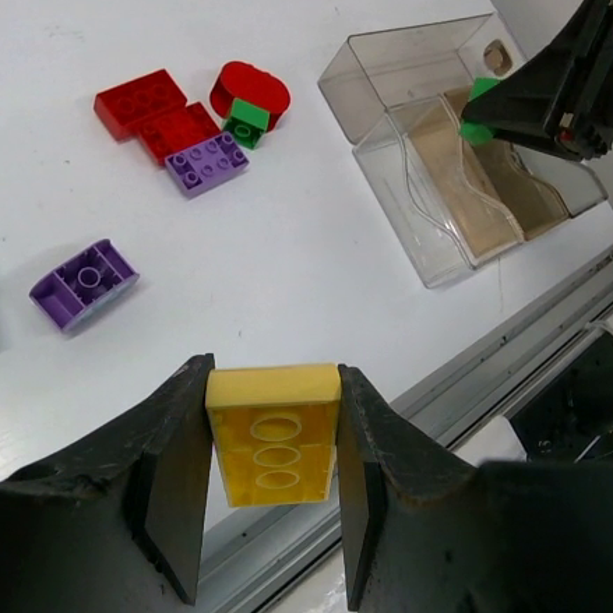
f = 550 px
If this photo were rotated 180 degrees, would the purple lego near (98, 274) end up left of centre?
=> No.
If the yellow lego near (272, 416) and the purple lego near (98, 274) exchange spots in this image, where does the yellow lego near (272, 416) sit relative to the purple lego near (98, 274), right or left?
=> Left.
If the arm drove the camera straight at either of the yellow lego near (272, 416) or the green cube near (247, 120) at the same speed, which would leave more time to stop before impact?
=> The green cube.
